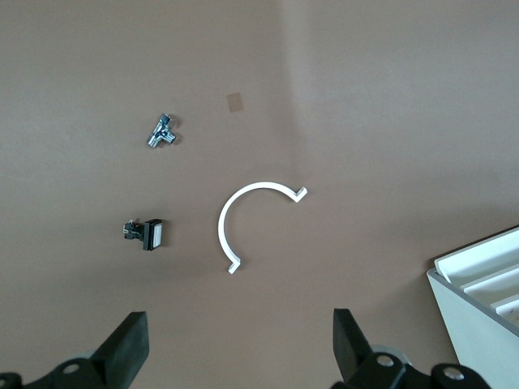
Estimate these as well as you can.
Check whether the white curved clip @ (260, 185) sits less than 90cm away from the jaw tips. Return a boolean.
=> true
